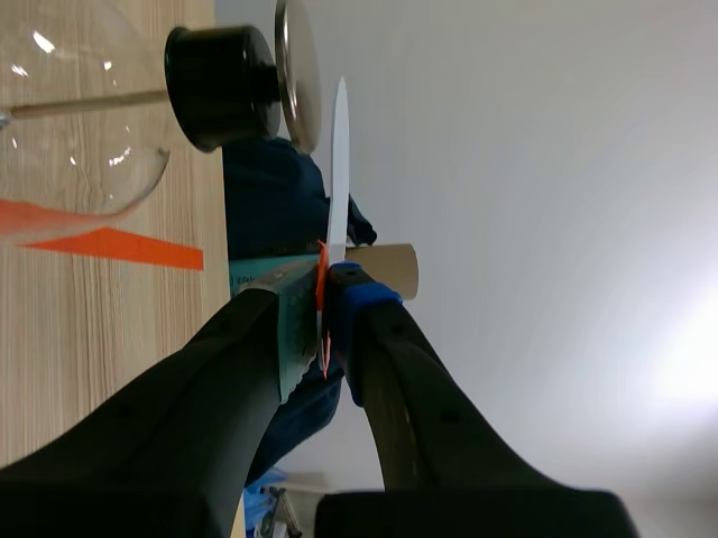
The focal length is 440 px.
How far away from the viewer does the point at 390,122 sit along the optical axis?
34.77 inches

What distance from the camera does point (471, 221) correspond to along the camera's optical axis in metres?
1.03

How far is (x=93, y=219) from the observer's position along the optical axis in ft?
0.84

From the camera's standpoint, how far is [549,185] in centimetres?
97.5

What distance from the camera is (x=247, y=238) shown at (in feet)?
1.68

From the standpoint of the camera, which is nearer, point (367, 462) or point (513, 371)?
point (513, 371)

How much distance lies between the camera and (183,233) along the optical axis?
0.37 meters

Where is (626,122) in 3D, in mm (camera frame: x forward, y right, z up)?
(888, 533, 295)

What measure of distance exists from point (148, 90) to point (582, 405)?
1707 millimetres

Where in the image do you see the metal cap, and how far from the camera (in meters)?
[295,73], 0.129 meters

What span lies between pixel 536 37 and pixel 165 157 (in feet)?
2.72

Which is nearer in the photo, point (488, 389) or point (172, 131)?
point (172, 131)

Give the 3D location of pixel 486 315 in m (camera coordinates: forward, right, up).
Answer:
(1.236, 0.338, -0.138)

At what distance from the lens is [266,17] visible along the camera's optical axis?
0.76 meters

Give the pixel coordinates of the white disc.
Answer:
[338,169]

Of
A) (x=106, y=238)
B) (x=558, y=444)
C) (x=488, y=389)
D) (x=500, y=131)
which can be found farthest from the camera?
(x=558, y=444)

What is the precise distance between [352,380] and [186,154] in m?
0.35

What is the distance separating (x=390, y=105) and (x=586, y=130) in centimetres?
40.9

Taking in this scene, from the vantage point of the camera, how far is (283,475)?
1.83m
